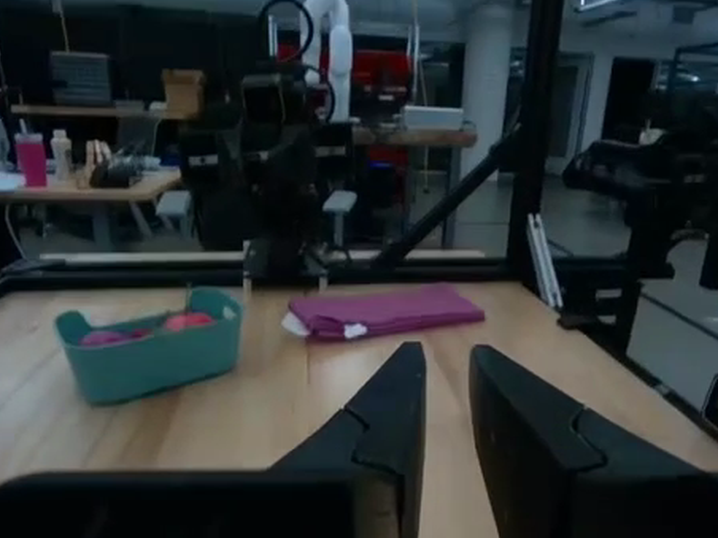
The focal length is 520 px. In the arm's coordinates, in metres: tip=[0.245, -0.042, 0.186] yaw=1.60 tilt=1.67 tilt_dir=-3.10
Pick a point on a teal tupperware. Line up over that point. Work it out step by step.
Teal tupperware: pixel (129, 370)
Going straight down, the gripper lands: below the image
Error right in the image: about -0.230 m
Error up in the image: about 0.297 m
Image right, in the arm's axes = (cos(yaw), sin(yaw)) = (cos(1.60), sin(1.60)) = (-0.029, 1.000)
Image up, in the arm's axes = (-sin(yaw), cos(yaw)) = (-1.000, -0.029)
Move = error right * image right + error up * image up = -0.230 * (-0.029, 1.000) + 0.297 * (-1.000, -0.029) = (-0.290, -0.239) m
New position = tip + move = (0.245, -0.042) + (-0.290, -0.239) = (-0.045, -0.281) m
Length of the move = sqrt((-0.290)^2 + (-0.239)^2) = 0.376 m
Lined up to begin with (within 0.02 m)? 0.376 >= 0.02, so no
